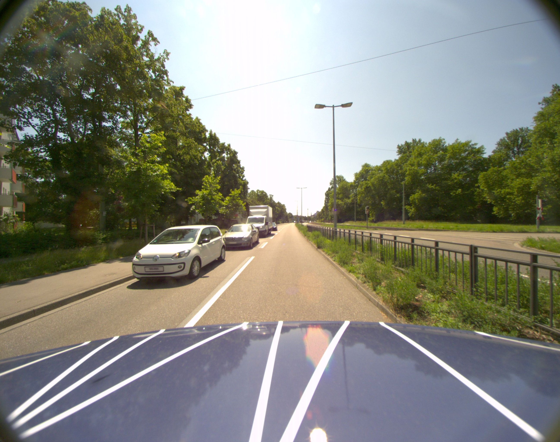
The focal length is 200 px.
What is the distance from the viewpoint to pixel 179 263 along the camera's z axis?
522cm

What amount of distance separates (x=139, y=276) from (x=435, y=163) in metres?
70.5

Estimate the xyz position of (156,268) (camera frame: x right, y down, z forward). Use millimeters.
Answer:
(-3110, 1129, 4897)

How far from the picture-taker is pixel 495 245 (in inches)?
471

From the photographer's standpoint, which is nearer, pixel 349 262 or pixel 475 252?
pixel 349 262

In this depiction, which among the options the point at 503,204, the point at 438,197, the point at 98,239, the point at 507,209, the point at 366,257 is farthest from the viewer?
the point at 438,197

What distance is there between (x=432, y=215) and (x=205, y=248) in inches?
2411

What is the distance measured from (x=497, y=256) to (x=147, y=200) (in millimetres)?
17238

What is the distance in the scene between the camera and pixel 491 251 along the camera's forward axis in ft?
33.5

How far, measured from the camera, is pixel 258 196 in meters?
63.9

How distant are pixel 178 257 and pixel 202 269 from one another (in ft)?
3.40

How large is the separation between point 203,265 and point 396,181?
71.0 meters

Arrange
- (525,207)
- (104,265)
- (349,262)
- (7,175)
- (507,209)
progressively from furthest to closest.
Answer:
(507,209)
(525,207)
(7,175)
(104,265)
(349,262)

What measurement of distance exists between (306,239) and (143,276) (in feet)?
39.7

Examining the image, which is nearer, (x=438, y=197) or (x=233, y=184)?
(x=233, y=184)

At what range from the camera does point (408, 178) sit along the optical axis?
186ft

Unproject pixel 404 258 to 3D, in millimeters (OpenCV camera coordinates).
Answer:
(3076, 891, 4916)

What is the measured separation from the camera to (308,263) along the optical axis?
7.62 m

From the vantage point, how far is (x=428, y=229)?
89.8ft

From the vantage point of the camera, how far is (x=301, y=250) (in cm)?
1093

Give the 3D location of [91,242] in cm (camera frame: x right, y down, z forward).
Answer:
(-1115, 115, 1155)

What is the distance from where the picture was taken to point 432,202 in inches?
2155
